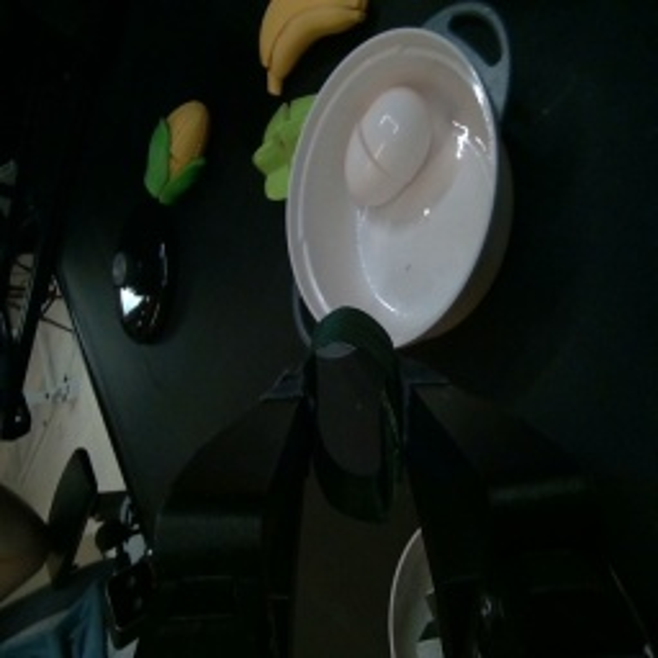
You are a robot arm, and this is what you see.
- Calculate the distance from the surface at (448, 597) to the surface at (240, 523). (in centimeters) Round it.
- 6 cm
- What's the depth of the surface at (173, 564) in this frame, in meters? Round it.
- 0.07 m
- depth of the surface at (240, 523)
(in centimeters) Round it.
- 7 cm
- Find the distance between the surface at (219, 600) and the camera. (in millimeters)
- 68 mm
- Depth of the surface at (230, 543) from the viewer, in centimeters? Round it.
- 7 cm
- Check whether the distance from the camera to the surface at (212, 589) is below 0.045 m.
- nope
